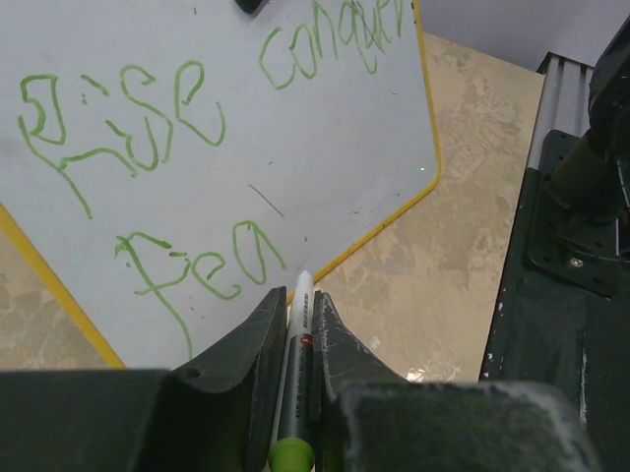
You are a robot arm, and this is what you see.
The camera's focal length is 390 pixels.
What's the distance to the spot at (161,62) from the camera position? 18.2 centimeters
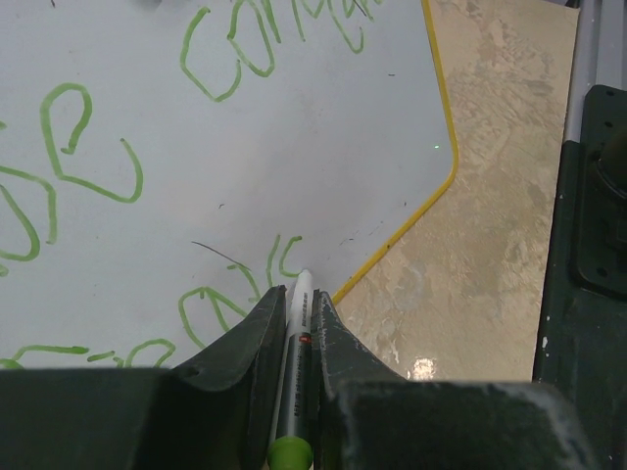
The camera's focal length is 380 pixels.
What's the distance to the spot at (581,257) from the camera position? 24.3 centimeters
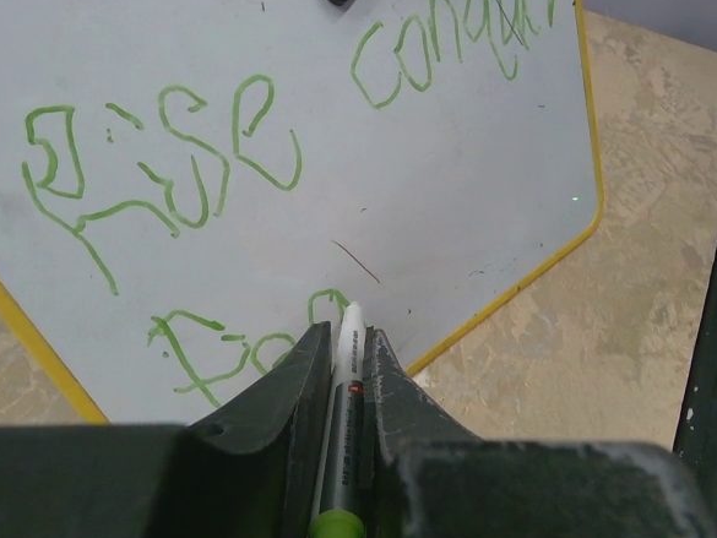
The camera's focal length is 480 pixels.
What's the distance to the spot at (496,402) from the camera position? 24.2 centimeters
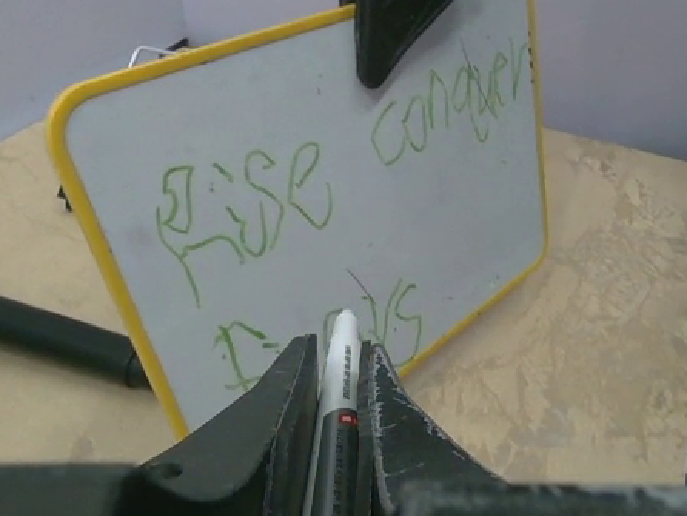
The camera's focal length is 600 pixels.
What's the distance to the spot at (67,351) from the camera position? 39.6 centimeters
